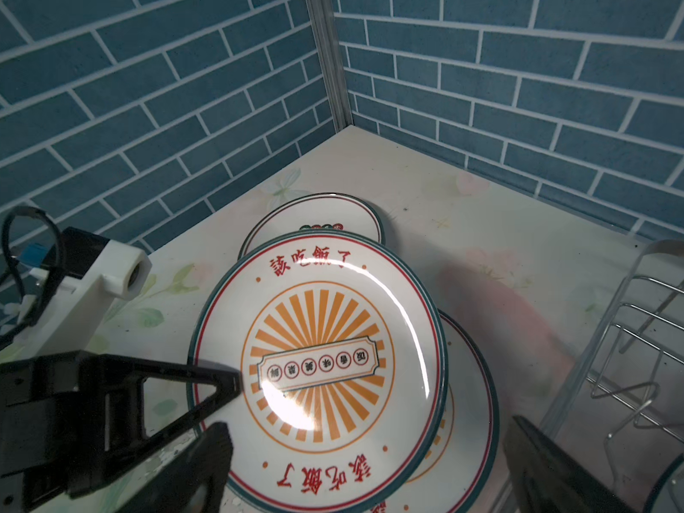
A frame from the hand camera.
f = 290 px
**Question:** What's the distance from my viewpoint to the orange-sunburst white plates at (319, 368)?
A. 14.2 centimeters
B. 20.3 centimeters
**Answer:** B

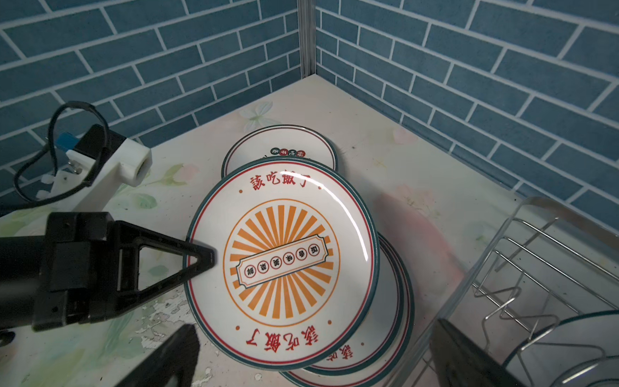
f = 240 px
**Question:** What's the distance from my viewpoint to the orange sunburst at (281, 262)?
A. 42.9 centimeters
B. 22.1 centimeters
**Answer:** B

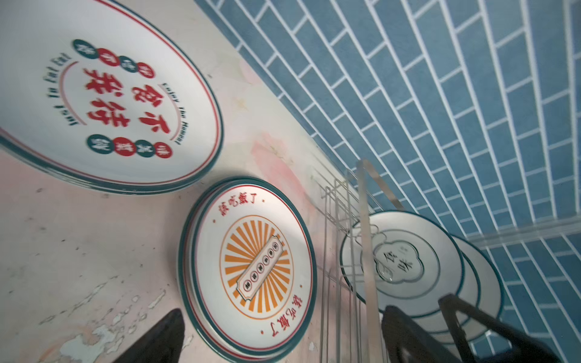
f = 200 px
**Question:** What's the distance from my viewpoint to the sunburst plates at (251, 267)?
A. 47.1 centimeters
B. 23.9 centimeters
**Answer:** B

